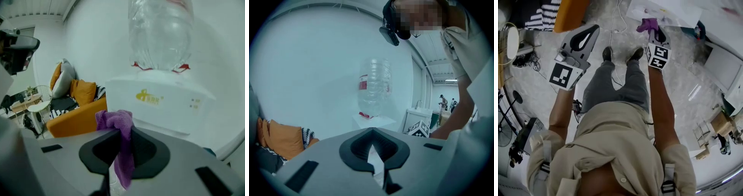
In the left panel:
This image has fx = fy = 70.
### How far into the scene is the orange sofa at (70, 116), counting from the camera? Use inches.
approx. 20.0 in

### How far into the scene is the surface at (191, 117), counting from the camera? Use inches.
approx. 4.1 in

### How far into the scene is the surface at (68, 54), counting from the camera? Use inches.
approx. 57.3 in

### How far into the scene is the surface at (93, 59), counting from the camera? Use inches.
approx. 32.7 in

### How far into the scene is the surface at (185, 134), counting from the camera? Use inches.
approx. 4.9 in

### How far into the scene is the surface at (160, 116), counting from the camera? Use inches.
approx. 5.7 in

